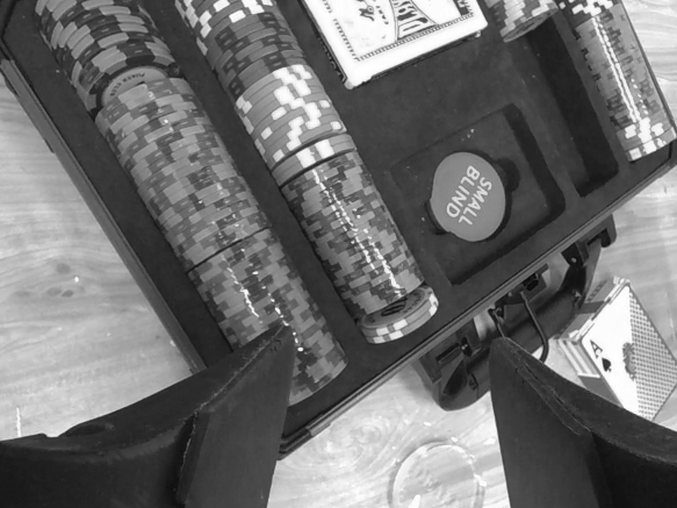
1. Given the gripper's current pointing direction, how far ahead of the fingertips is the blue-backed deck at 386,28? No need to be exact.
Around 163 mm
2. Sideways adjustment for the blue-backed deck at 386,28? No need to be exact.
6 mm to the left
